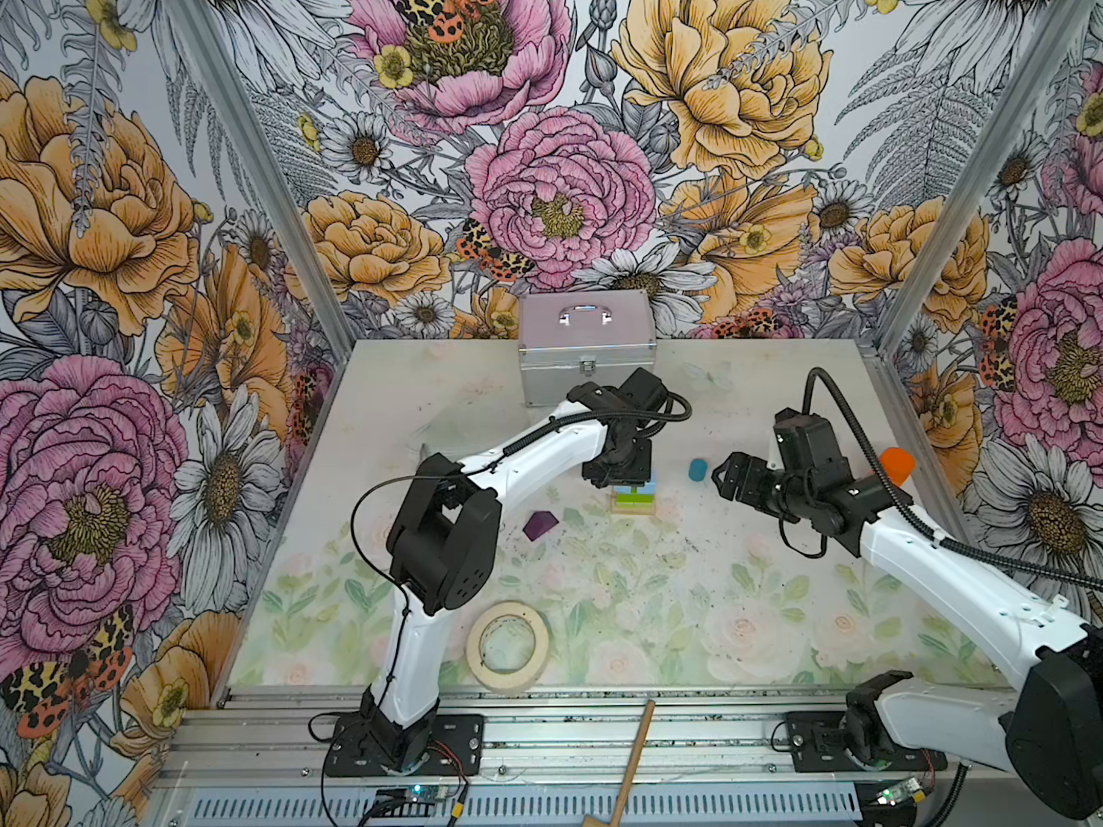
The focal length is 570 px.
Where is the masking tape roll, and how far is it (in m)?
(493, 679), 0.777 m
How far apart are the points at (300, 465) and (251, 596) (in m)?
0.25
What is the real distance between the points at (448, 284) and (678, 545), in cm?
67.5
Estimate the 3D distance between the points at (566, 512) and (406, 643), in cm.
42.4
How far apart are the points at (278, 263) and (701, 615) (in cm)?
93.4
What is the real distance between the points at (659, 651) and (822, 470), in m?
0.38
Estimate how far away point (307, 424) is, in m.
1.10
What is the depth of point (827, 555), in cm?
68.3
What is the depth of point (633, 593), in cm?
88.7
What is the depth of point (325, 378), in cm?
118.9
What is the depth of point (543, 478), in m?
0.60
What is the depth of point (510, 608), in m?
0.84
